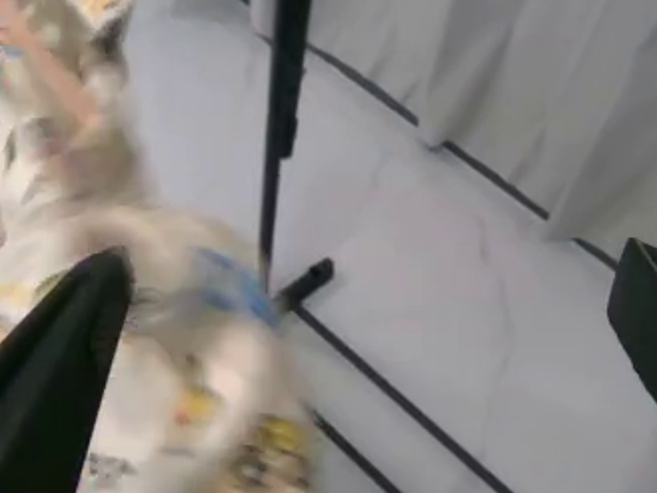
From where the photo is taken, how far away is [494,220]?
1537 millimetres

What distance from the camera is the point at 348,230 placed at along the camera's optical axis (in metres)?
1.468

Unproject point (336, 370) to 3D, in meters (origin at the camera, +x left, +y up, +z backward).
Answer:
(-0.015, -0.241, -1.246)

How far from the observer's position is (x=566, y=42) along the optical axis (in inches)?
53.15

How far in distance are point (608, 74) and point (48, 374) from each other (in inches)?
54.36

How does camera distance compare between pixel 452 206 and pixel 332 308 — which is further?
pixel 452 206

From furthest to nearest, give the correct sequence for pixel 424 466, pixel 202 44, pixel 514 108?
pixel 202 44, pixel 514 108, pixel 424 466

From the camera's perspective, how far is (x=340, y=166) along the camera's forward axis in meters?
1.585

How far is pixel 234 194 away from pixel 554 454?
86.8cm

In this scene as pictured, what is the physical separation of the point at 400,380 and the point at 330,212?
1.431 ft

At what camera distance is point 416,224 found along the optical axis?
1.501m

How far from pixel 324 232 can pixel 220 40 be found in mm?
712

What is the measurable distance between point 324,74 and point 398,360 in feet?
2.863

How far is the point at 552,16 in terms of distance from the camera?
1.346 meters

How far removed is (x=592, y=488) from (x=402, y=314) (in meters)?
0.483

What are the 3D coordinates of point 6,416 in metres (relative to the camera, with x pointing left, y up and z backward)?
(0.056, -0.030, -0.110)

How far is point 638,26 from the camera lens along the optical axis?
47.81 inches

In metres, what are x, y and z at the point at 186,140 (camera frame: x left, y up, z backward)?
(0.343, 0.254, -1.575)

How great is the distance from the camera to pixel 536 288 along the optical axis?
1.431m

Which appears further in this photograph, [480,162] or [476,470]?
[480,162]

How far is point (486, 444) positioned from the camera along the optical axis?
1.191m

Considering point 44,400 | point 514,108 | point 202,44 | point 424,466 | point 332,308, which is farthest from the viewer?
point 202,44

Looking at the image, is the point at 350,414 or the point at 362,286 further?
the point at 362,286
